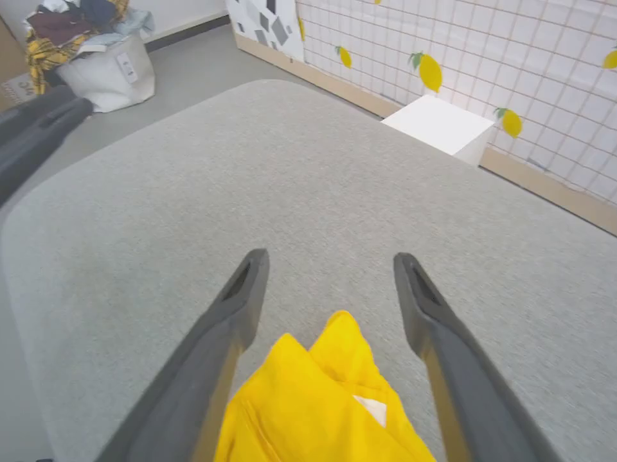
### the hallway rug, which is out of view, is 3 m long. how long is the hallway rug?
3 m long

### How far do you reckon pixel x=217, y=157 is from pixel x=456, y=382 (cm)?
About 41.7 cm.

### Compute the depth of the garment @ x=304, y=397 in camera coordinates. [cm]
About 19.8 cm.

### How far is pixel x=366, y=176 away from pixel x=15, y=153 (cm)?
About 30.5 cm.

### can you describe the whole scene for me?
a gripper with two dark fingers is over a grey surface, with a bright yellow piece of cloth between them. a white box sits by the far edge, near a white grid-patterned wall with lemons on it. in the top left corner there's a pale container heaped with clothes or cloths, some of them plaid.

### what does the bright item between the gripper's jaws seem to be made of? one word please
fabric

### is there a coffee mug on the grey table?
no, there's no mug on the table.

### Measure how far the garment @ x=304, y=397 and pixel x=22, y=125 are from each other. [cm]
About 25.0 cm.

